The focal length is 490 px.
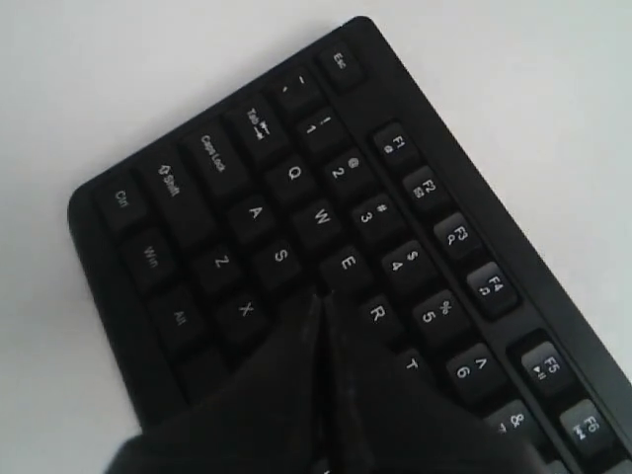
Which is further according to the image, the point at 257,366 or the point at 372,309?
the point at 372,309

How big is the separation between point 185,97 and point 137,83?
23 mm

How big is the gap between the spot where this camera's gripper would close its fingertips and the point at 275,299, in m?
0.05

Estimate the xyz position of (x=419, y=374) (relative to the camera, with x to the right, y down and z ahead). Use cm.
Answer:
(3.3, 5.0, 15.5)

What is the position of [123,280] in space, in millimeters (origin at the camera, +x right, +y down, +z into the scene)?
(-70, 23, 179)

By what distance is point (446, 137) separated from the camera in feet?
0.57

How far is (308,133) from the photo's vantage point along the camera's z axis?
178 millimetres

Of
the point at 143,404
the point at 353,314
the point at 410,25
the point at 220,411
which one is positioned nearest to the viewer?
the point at 220,411

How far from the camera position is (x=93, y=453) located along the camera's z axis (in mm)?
180

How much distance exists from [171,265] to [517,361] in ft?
0.39

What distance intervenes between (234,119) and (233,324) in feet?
0.25

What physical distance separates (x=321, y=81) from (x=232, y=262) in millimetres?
76

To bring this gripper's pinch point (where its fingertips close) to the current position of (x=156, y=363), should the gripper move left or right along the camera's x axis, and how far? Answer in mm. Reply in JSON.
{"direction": "left", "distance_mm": 57}

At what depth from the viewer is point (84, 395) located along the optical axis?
0.606ft

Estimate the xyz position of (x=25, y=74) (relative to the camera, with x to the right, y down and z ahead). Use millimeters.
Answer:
(-129, -63, 219)

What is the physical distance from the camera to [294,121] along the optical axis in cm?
18.1

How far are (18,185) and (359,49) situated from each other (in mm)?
152

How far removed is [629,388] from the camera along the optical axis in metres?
0.15

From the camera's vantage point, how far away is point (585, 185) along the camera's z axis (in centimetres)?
18.6

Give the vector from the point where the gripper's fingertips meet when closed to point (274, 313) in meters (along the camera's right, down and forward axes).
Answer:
(-0.015, -0.001, 0.045)

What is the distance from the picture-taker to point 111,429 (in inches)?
7.13

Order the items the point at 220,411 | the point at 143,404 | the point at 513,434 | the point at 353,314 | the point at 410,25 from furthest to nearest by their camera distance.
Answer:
the point at 410,25 → the point at 143,404 → the point at 513,434 → the point at 353,314 → the point at 220,411

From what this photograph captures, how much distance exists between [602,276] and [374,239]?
86 mm

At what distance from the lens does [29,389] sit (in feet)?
0.61

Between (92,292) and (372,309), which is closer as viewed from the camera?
(372,309)

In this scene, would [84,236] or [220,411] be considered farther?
[84,236]

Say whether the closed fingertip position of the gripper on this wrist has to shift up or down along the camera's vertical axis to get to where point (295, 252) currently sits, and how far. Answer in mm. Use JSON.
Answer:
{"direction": "up", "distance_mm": 21}
